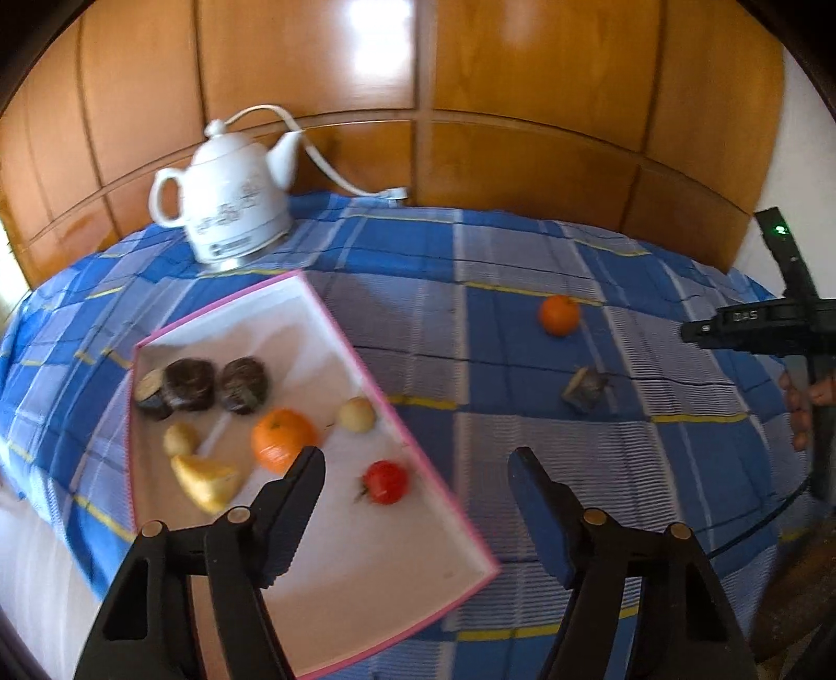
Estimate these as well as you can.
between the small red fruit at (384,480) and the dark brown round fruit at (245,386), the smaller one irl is the small red fruit.
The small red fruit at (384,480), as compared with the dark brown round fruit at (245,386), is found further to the right in the image.
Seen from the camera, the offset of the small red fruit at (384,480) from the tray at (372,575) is 0.01 metres right, 0.05 metres up and 0.02 metres forward.
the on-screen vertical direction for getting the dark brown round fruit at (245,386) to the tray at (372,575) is down
